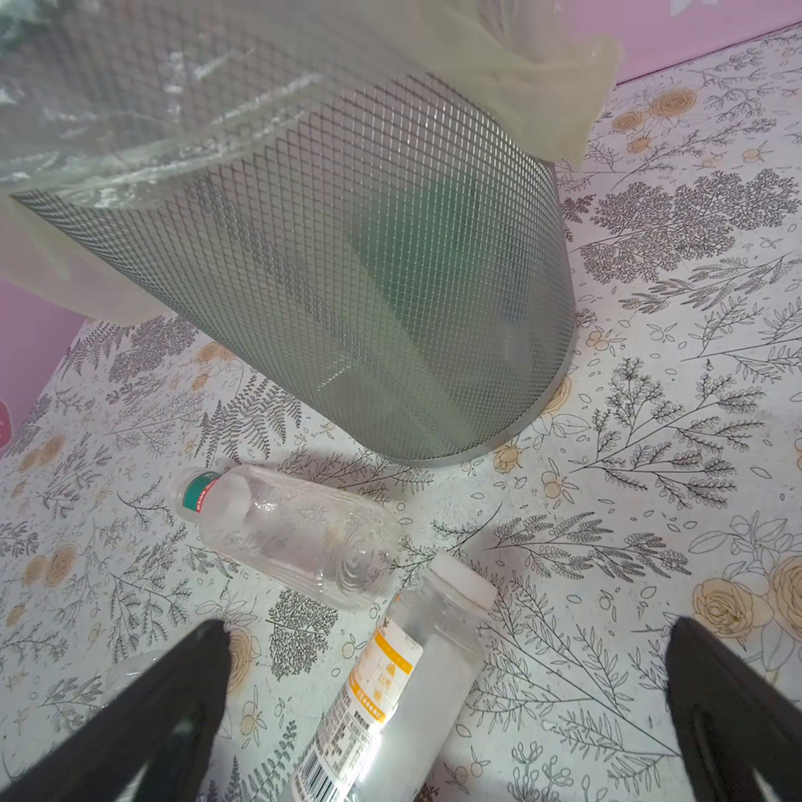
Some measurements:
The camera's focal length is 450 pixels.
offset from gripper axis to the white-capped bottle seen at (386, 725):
Left by 3.0 centimetres, then down by 14.0 centimetres
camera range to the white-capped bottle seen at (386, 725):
21.4 centimetres
